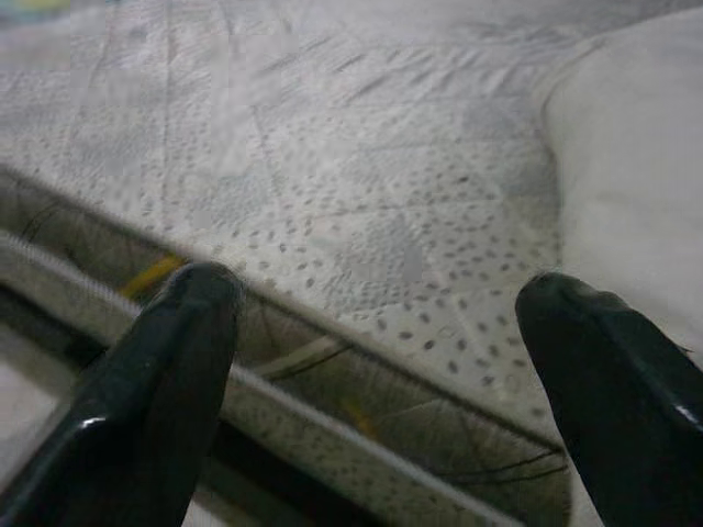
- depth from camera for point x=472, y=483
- The depth is 27.6 centimeters.
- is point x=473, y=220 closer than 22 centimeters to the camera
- no
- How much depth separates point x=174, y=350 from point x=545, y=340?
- Depth difference is 2.4 centimeters.
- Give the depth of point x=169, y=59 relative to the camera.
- Around 63.2 centimeters.
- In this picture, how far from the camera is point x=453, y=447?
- The depth is 27.5 centimeters.
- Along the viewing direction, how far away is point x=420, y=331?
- 30.0 centimeters or so.
